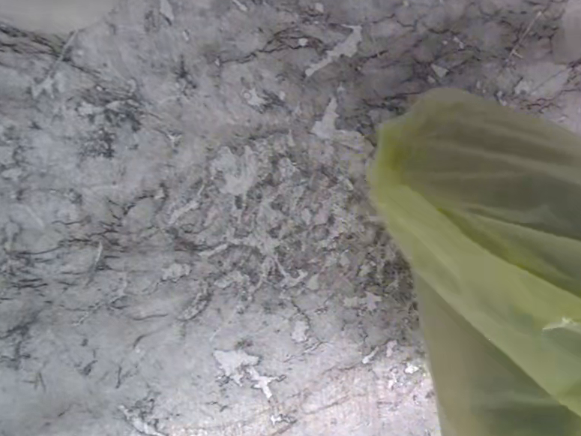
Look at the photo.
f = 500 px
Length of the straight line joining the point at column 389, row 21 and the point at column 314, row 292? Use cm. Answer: Approx. 18.0 cm.
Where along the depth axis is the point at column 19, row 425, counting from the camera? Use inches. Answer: Approx. 13.4 in.
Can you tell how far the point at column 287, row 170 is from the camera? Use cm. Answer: Approx. 34.8 cm.
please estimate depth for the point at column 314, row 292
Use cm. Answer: Approx. 35.8 cm.
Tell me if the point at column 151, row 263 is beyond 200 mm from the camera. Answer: Yes.
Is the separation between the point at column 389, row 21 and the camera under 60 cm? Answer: Yes.
